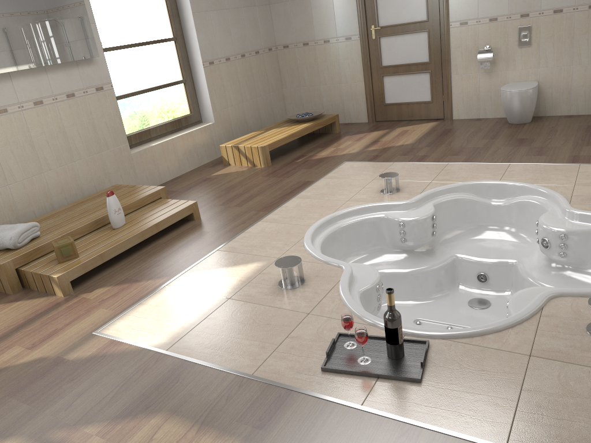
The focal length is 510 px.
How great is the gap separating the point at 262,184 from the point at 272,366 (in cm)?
268

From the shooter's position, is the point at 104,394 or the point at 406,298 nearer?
the point at 104,394

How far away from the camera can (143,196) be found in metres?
4.09

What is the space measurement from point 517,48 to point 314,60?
2.43 metres

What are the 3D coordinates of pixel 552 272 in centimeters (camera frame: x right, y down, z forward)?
(163, 32, 324)

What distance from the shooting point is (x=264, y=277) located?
2.95 m

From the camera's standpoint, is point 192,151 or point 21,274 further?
point 192,151

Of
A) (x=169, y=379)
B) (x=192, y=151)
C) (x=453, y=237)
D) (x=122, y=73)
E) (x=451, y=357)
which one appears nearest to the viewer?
(x=451, y=357)

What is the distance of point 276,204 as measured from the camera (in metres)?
4.10

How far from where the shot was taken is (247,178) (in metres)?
4.94

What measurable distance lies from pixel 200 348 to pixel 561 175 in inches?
115

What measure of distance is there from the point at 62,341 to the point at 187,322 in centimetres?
65

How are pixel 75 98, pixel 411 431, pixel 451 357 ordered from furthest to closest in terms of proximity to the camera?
pixel 75 98
pixel 451 357
pixel 411 431

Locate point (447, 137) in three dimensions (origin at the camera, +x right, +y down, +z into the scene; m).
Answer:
(1.56, -0.86, 5.25)

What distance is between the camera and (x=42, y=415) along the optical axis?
210 cm

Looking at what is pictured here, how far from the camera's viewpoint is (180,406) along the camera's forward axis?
6.63ft

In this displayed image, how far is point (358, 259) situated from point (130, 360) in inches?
74.1

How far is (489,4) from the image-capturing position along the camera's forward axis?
17.5 ft

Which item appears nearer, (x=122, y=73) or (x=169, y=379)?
(x=169, y=379)

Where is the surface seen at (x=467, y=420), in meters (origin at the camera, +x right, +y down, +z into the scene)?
(0.58, 0.68, 1.74)

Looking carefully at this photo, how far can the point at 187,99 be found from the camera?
18.8 feet

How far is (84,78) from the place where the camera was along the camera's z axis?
4.40m

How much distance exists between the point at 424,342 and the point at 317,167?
2985 mm
